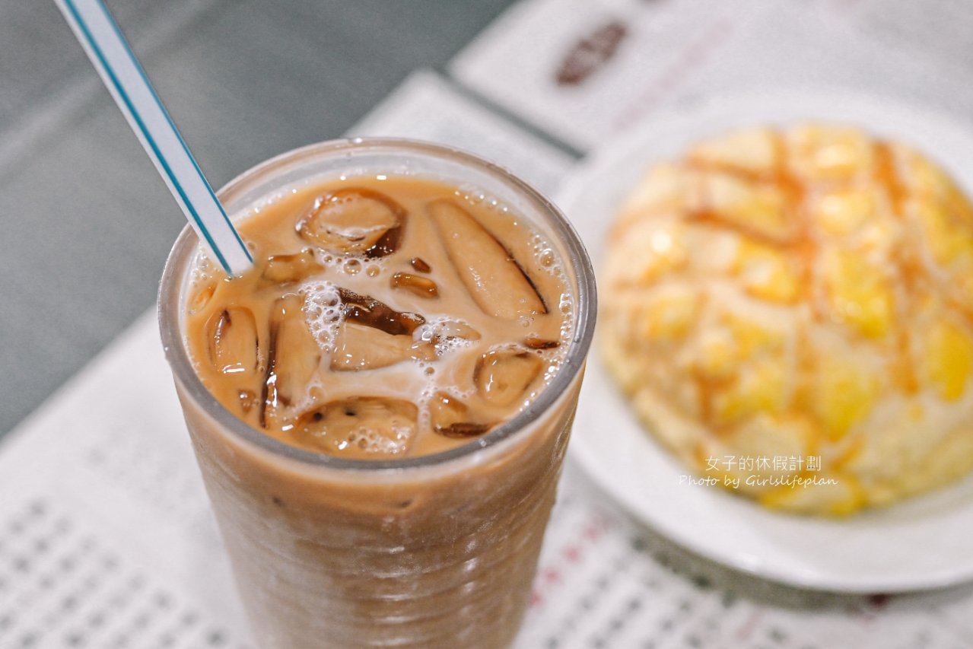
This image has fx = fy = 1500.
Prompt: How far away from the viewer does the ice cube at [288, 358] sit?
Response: Estimated at 0.281 m.

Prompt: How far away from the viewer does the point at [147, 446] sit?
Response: Estimated at 0.410 m.

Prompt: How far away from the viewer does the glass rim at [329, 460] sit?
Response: Estimated at 0.256 m.

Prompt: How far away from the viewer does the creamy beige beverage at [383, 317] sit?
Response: Estimated at 0.288 m.

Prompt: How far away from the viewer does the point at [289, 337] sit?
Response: Estimated at 0.284 m.

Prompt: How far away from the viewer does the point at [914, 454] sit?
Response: Estimated at 0.399 m.

